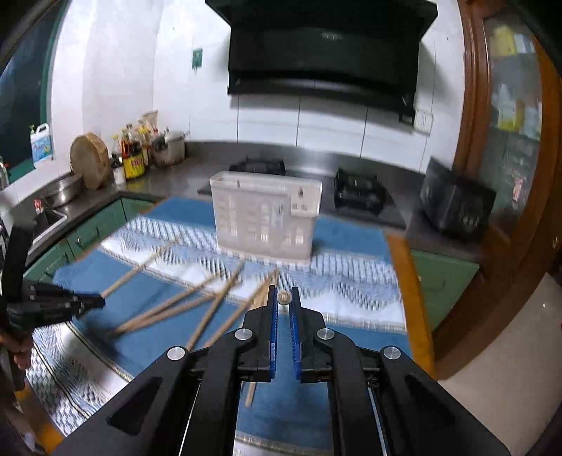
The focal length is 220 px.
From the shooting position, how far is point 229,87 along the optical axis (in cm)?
87.7

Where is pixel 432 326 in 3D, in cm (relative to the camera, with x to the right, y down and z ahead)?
(67.8, 38.7, 72.8)

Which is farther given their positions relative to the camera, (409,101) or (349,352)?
(409,101)

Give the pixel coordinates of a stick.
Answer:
(283, 297)

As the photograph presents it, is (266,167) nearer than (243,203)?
No

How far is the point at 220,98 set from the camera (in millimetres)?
972

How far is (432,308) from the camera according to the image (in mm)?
678

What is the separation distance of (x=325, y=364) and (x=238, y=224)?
342 mm

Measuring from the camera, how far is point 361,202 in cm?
75.6

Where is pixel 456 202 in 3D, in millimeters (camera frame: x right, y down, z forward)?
(580, -120, 531)

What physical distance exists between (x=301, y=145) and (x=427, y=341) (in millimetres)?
1005

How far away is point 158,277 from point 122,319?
10.9 cm

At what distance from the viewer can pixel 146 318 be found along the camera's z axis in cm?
27.1

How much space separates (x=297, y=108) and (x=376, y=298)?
95.2 cm

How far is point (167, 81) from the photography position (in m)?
0.950

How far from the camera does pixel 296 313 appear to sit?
97mm

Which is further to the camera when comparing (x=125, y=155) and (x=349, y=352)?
(x=125, y=155)

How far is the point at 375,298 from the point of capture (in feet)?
1.104
